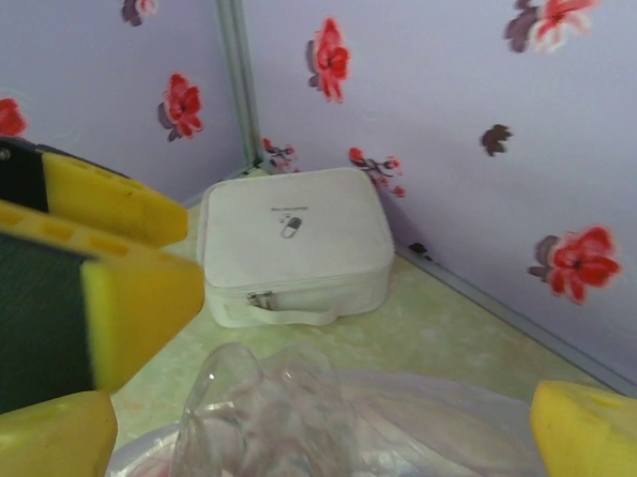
Along the viewing direction, how far away is pixel (392, 342), in cm?
54.7 cm
Estimate the real-world distance between pixel (77, 409) and pixel (84, 445). (Unit: cm)
0.7 cm
Work out which of pixel (157, 184) and pixel (264, 291) is closer to the camera.
pixel (264, 291)
Say whether pixel (394, 151) sits closer to the lens than pixel (84, 445) does. Return a boolean.
false
Along the viewing direction, how far away is pixel (449, 324), in cm?
56.3 cm
